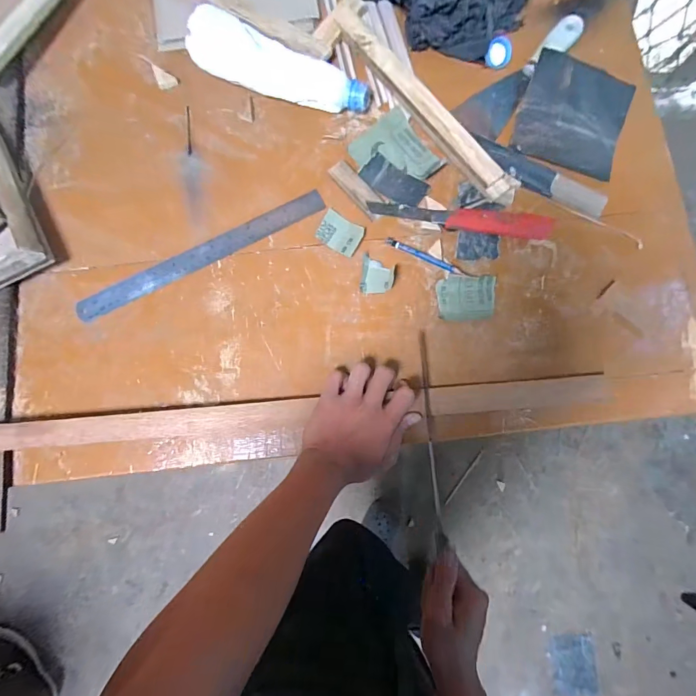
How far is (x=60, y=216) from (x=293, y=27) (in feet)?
1.241

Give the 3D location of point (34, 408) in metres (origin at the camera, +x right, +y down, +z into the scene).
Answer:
(-0.364, 0.070, 0.447)

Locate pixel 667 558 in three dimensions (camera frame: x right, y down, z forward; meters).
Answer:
(0.959, 0.632, 1.153)

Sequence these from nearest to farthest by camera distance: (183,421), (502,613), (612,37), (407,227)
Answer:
(183,421)
(407,227)
(612,37)
(502,613)

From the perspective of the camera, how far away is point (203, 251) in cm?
47.1

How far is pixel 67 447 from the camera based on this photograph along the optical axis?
0.429 meters

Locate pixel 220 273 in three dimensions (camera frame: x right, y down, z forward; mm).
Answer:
(-155, -91, 470)

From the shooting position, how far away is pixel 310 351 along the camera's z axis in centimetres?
45.6

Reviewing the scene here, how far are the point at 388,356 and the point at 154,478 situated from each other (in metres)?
1.054

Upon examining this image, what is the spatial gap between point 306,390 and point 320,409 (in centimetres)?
3.7

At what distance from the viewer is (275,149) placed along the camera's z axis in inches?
19.37

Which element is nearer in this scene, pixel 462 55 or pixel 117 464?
pixel 117 464

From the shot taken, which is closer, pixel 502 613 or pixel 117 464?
pixel 117 464

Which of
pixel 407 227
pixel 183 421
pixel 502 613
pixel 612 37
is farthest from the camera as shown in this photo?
pixel 502 613

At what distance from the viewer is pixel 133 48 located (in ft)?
1.679

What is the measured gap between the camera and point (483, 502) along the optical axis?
1190mm

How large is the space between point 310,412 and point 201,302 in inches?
7.42

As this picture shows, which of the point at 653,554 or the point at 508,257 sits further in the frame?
the point at 653,554

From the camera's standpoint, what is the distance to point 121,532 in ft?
3.815

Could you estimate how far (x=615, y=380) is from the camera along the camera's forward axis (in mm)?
448

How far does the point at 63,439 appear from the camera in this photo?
16.58 inches

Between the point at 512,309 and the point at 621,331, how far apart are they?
0.128m

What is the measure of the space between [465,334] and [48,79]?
63.0cm
